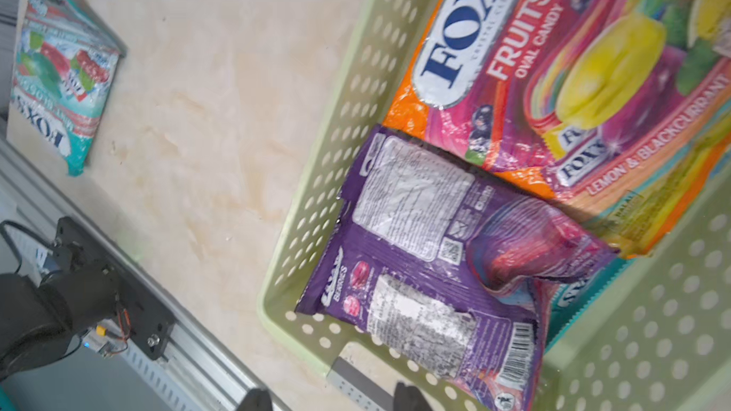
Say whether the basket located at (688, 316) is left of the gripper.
no
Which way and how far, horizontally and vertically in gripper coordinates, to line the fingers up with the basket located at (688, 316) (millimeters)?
right 178 mm, down 46 mm
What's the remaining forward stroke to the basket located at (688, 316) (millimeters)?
74 mm
